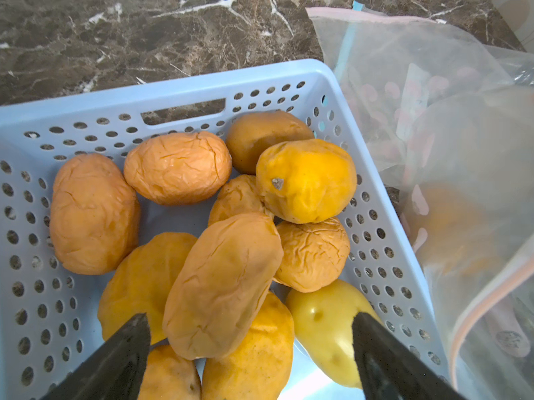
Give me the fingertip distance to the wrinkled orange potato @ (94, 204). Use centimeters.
~13.6 centimeters.
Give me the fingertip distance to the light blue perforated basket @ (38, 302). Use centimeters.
~13.7 centimeters.
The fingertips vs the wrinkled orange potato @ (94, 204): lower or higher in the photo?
Lower.
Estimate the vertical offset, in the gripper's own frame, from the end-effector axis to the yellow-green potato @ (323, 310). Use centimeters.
6.6 centimeters down.
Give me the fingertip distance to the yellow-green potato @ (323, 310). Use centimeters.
~10.6 centimeters.
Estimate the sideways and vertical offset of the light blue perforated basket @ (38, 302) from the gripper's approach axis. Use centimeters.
13.0 centimeters left and 2.7 centimeters down.
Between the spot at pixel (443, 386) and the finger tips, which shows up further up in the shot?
The finger tips.
